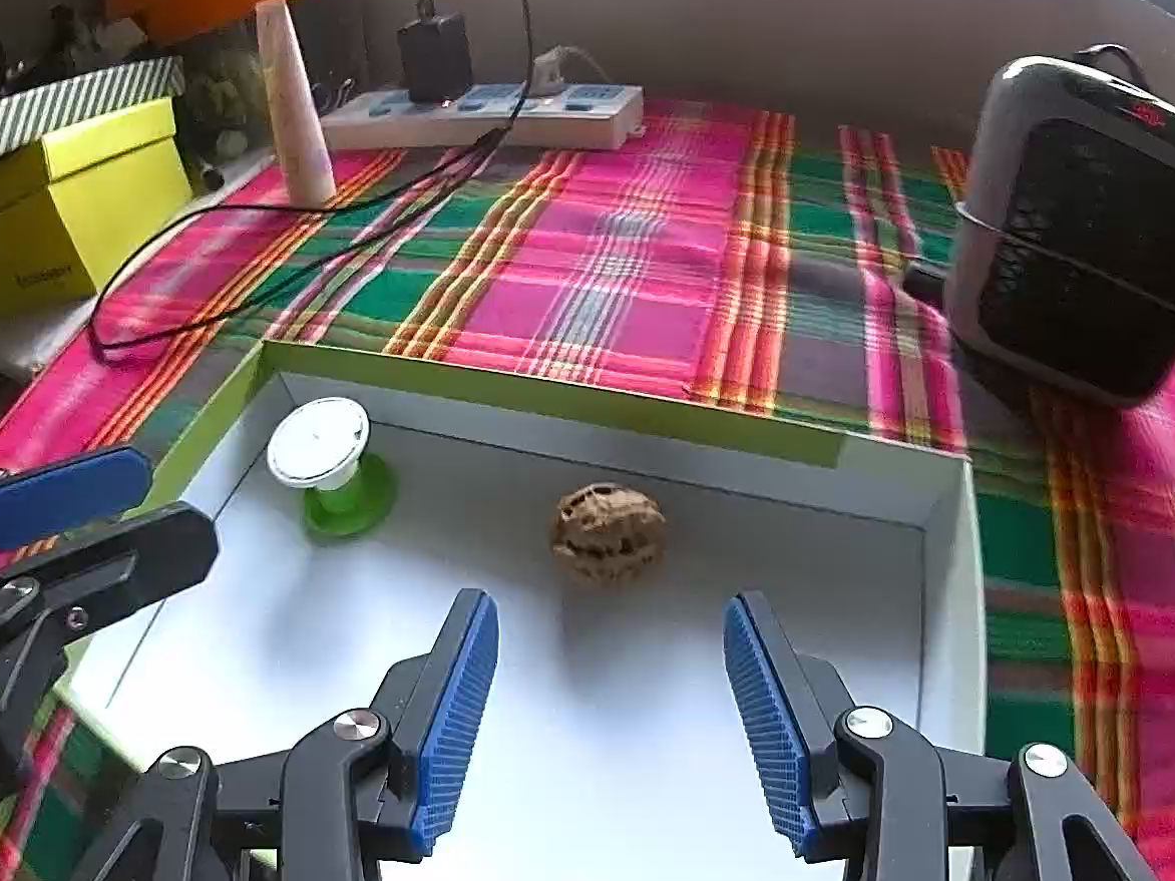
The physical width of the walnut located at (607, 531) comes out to 3.0 centimeters.
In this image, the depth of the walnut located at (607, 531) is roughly 15.5 centimeters.
